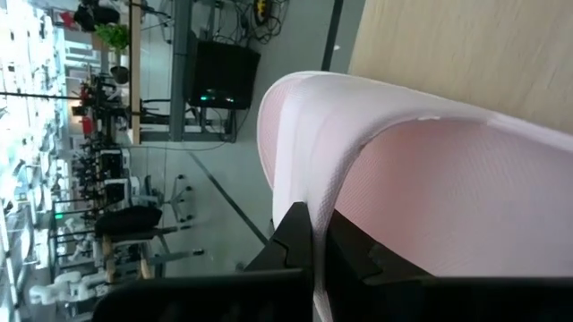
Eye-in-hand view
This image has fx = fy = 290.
Seen from the camera, the surface at (x=65, y=186) lies at a depth of 4.10 m.
The range from the camera to the surface at (x=212, y=199) is 3.10 m.
When the surface at (x=221, y=225) and the surface at (x=367, y=216) are compared by distance to the camera, the closer is the surface at (x=367, y=216).
The camera sees the surface at (x=110, y=200) at a depth of 4.22 m.
Relative to the camera, the surface at (x=6, y=113) is deeper than the surface at (x=316, y=57) by 1.96 m.
